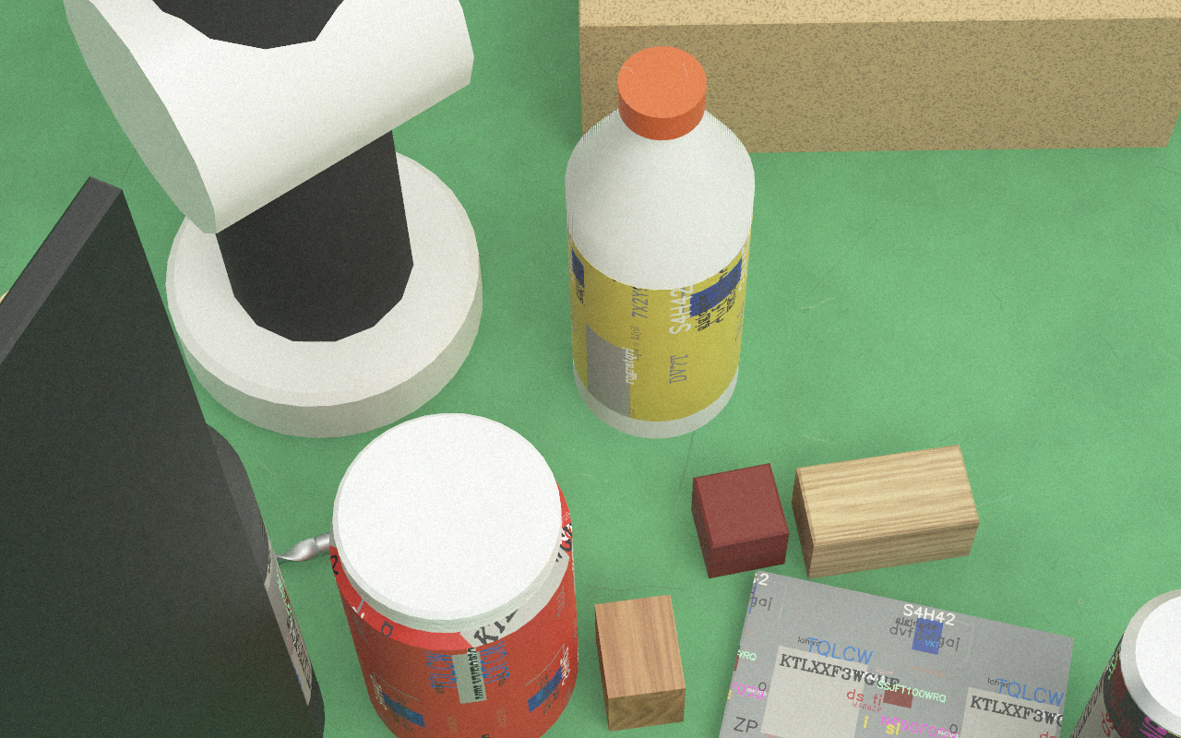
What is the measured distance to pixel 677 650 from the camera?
0.81 meters

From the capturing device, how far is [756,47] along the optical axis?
899 mm

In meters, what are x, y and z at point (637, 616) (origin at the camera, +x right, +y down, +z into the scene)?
(0.017, 0.092, 0.822)

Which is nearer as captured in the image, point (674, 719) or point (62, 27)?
point (674, 719)

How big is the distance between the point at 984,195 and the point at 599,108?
6.76 inches

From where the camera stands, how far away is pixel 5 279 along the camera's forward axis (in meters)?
0.94

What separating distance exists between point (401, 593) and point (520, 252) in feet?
0.85

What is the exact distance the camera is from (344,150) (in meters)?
0.77

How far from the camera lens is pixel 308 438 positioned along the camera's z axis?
900 mm

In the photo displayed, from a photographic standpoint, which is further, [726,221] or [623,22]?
[623,22]

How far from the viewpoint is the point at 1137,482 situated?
0.89m

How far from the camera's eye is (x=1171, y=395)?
2.965ft

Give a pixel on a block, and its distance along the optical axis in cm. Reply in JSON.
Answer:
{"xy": [884, 511], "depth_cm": 84.3}

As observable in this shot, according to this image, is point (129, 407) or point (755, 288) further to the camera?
point (755, 288)

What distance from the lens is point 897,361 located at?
0.91 m

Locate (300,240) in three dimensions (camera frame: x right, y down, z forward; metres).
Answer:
(-0.108, -0.048, 0.816)

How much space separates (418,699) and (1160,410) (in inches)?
13.18

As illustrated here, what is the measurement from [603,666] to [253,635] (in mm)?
196
